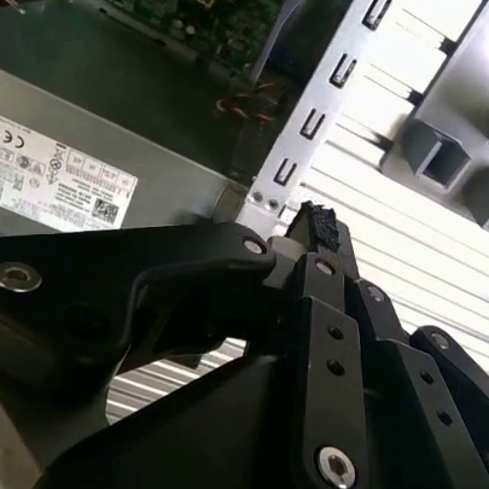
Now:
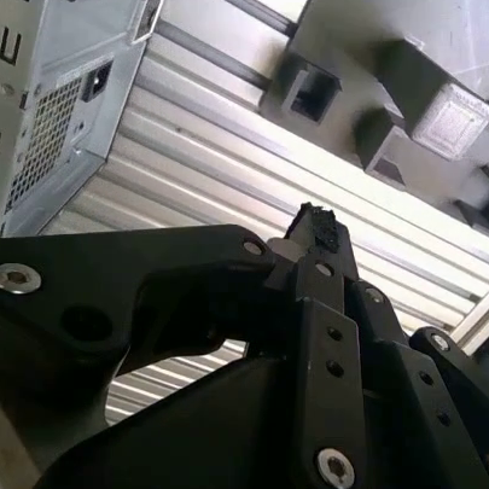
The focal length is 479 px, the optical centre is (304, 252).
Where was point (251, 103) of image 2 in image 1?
[372, 161]
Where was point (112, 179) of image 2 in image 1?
hidden
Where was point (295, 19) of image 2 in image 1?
[421, 90]
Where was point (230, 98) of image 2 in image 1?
[352, 157]
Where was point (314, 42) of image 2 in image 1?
[438, 110]
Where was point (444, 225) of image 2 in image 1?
out of view
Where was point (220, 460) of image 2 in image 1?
on the gripper
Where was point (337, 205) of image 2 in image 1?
[439, 250]
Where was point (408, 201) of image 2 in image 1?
out of view
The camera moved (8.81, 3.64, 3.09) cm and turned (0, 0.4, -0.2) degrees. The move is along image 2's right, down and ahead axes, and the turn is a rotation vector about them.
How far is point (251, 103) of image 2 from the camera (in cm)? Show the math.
Same point in image 1: (372, 161)
Lens distortion: small
With the camera's turn undone = (372, 161) rotated by (0, -0.4, 0.2) degrees = (369, 161)
Parallax in x = 369 - 251 = 118 px
Pixels from centre = 369 - 304 = 65 px
Depth = (focal length · move right - pixels from centre · move ahead) / parallax = (479 · 8.81 - 65 · 3.09) / 118 = (4219.99 - 200.85) / 118 = 4019.14 / 118 = 34.1 cm
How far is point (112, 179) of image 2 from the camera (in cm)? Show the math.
Same point in image 1: hidden, so can't triangulate
Depth ≈ 36.7 cm
